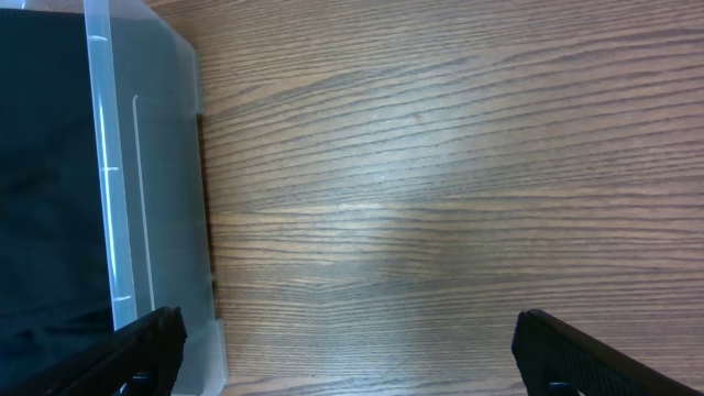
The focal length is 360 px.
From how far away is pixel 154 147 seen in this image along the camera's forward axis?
0.267 metres

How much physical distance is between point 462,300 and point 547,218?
10.1 centimetres

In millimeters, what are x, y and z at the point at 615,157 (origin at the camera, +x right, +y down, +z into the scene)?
(220, -32, 292)

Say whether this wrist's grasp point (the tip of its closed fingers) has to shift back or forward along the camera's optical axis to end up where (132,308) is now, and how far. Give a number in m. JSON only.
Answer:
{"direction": "forward", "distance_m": 0.131}

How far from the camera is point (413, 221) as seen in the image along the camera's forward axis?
1.053ft

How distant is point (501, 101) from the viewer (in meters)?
0.306

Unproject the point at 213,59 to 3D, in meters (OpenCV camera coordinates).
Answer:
(-0.132, -0.134, 0.348)

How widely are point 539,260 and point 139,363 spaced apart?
0.310 metres

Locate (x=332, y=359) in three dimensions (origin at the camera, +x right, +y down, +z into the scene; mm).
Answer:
(-15, 154, 337)

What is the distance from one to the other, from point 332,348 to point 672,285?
0.292 metres

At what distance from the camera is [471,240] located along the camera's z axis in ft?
1.027

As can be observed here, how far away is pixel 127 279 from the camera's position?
0.224 metres

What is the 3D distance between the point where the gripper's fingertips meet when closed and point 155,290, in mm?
215

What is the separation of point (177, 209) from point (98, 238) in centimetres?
8.5

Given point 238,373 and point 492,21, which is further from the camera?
point 238,373

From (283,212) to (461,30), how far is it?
0.753ft

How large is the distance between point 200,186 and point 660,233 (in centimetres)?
40.1

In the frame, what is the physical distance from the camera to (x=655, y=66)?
0.937 ft

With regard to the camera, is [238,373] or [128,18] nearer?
[128,18]

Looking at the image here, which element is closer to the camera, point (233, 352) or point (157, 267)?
point (157, 267)

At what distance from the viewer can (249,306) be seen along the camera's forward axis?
1.147 ft

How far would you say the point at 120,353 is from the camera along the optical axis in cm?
6.9

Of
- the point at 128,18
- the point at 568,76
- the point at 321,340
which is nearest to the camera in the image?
the point at 128,18

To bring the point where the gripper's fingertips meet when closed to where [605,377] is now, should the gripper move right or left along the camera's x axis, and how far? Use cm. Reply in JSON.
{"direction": "right", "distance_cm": 4.6}

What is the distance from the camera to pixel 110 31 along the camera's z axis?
0.721 feet

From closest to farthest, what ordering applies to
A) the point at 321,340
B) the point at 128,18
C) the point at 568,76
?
the point at 128,18 < the point at 568,76 < the point at 321,340

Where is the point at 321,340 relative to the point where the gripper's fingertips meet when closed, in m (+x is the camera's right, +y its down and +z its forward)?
(-0.026, 0.102, 0.244)
